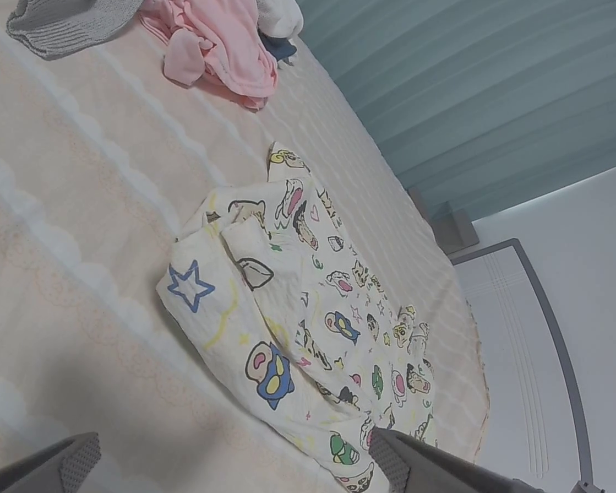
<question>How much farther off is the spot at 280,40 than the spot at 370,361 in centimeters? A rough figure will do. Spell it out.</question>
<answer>Eleven centimetres.</answer>
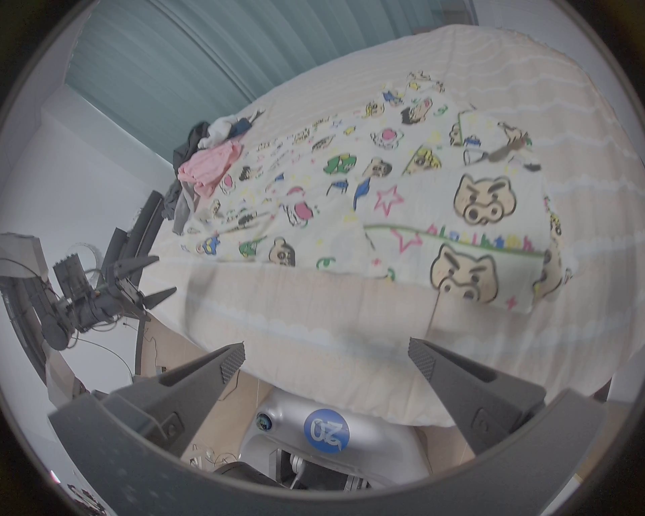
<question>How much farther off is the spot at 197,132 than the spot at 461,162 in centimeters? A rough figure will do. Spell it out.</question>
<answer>Thirty-four centimetres.</answer>
